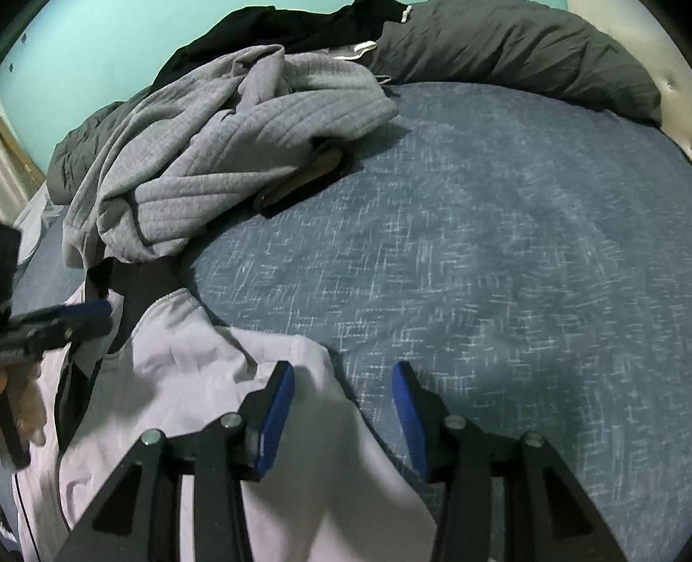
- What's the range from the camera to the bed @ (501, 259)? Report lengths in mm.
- About 155 mm
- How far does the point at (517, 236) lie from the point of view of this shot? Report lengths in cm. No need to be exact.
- About 16 cm
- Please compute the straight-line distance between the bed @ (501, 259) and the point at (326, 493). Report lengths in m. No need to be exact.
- About 0.16 m
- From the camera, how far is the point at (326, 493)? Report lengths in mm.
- About 98 mm
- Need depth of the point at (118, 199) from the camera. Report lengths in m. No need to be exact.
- About 0.20 m
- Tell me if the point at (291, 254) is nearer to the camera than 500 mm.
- Yes
